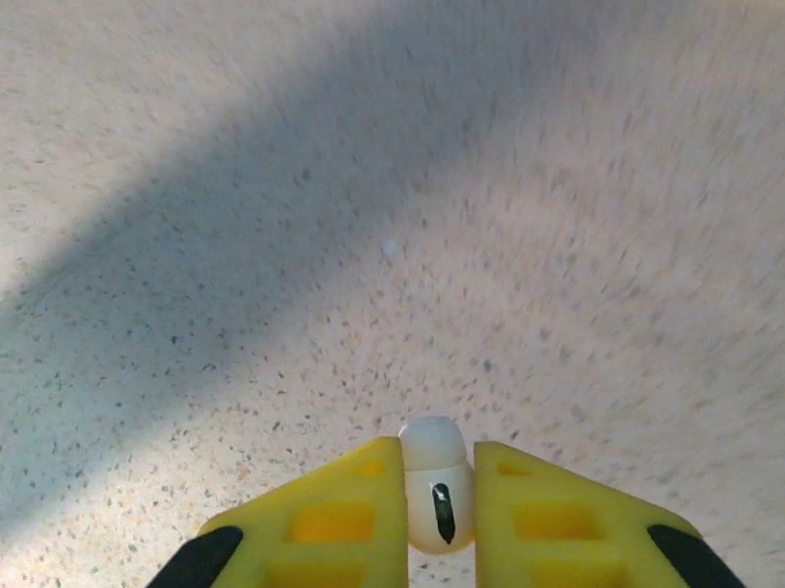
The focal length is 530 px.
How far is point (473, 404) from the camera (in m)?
0.216
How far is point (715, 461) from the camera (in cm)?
18.9
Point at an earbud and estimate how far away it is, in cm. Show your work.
Location: (439, 477)
Endpoints: (432, 416), (445, 553)
Size in the image = sqrt((445 - 432)**2 + (553 - 416)**2) = 138 px
Real size ~ 2.2 cm
Distance = focal length * real size / size in the image = 530 * 2.2 / 138 = 8.4 cm
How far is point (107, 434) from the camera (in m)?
0.251
